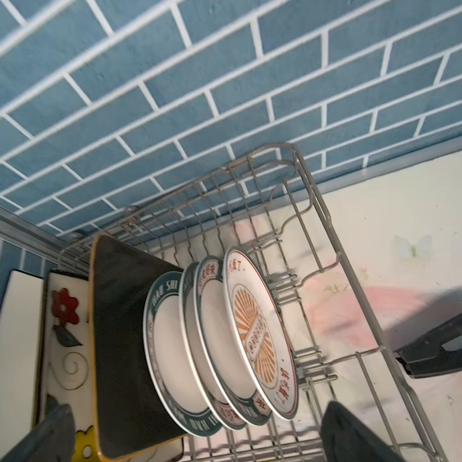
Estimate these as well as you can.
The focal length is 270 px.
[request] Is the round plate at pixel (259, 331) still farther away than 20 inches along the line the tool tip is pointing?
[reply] No
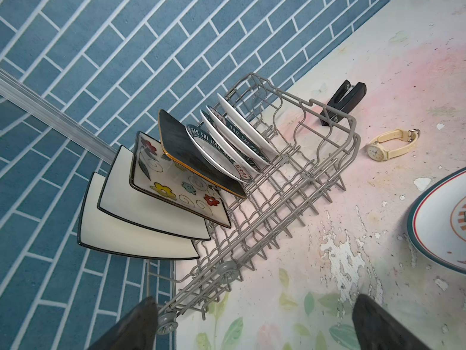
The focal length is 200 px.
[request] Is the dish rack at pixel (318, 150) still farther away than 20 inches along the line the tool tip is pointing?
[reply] No
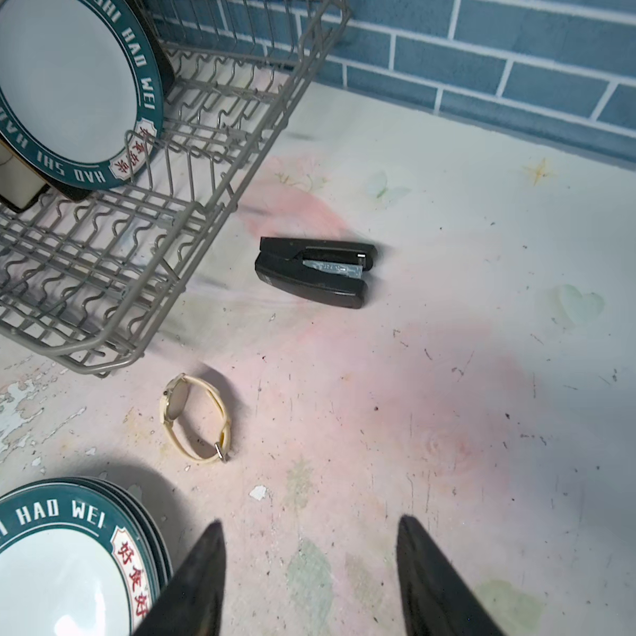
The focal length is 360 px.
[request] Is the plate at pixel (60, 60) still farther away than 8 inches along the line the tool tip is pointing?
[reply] Yes
